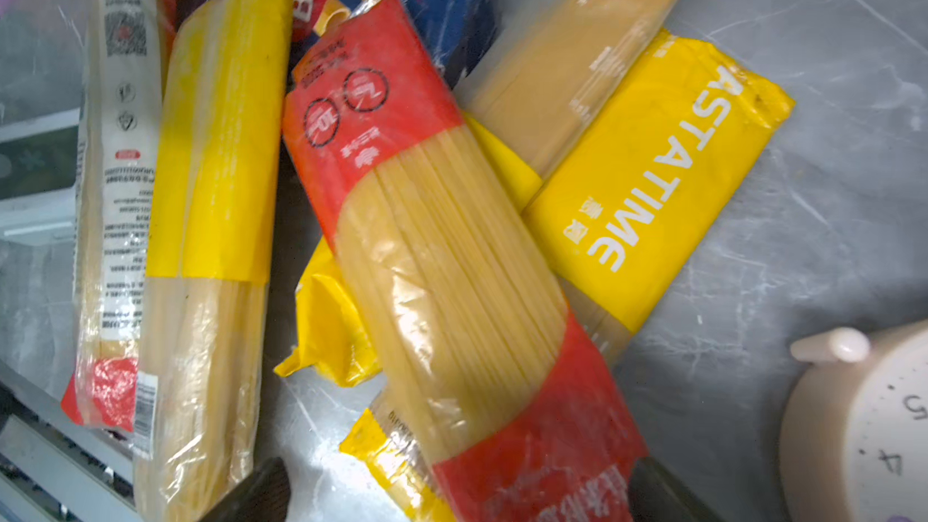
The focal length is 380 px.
Input: how much left or right till im lined up with the beige round timer
(a) right: 15.1 centimetres
(b) left: 15.1 centimetres
Output: a
Input: What advance is still needed to bring the fingertips level with the beige round timer?
(a) 3.3 centimetres
(b) 2.0 centimetres
Output: a
